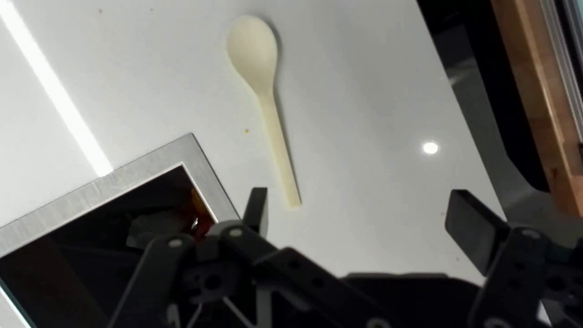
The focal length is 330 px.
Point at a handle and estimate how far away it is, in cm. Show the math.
Position in the image: (272, 122)
Endpoints: (265, 94), (294, 207)
Apparent size = sqrt((294 - 265)^2 + (207 - 94)^2) = 117 px
Physical size ≈ 9.2 cm
Depth = focal length * physical size / apparent size = 330 * 9.2 / 117 = 25.9 cm
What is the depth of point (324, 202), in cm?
27.1
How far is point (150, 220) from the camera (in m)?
0.26
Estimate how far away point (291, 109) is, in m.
0.26
